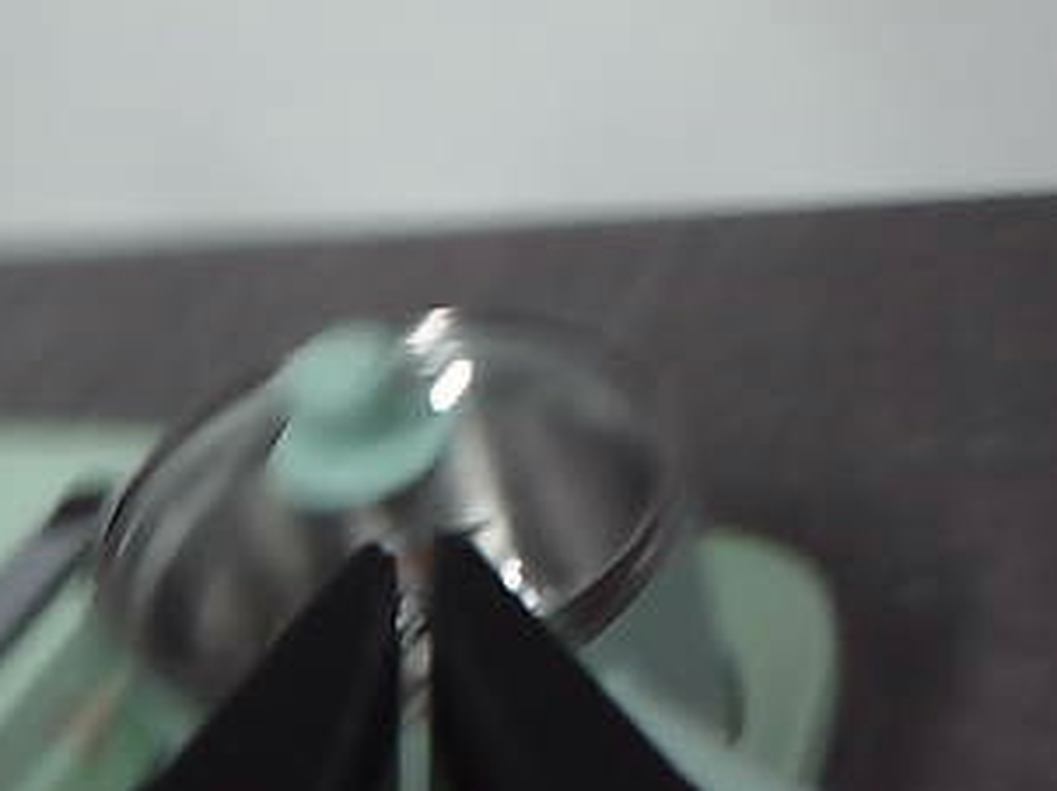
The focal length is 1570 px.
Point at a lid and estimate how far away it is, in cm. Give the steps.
Location: (453, 421)
Edges: (104, 538), (661, 450)
Apparent size = sqrt((661 - 104)**2 + (538 - 450)**2) = 564 px
Actual size ~ 15.4 cm
Depth = focal length * actual size / apparent size = 1570 * 15.4 / 564 = 42.9 cm
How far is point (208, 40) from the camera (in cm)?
88.0
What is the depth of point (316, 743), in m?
0.088
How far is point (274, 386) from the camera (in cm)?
46.8
